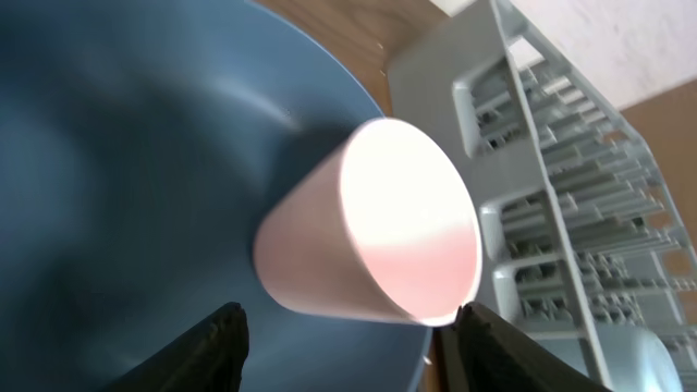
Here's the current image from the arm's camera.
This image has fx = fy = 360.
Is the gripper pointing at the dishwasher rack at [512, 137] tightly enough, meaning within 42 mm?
no
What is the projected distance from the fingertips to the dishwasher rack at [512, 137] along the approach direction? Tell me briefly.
147 mm forward.
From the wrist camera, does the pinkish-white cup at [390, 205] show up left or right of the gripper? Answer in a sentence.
I'm going with right.
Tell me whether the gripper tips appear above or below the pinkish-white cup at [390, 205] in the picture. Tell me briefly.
The gripper tips appear below the pinkish-white cup at [390, 205] in the picture.
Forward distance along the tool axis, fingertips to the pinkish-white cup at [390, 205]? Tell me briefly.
71 mm in the pointing direction.
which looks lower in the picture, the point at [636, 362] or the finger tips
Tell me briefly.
The point at [636, 362] is lower in the picture.
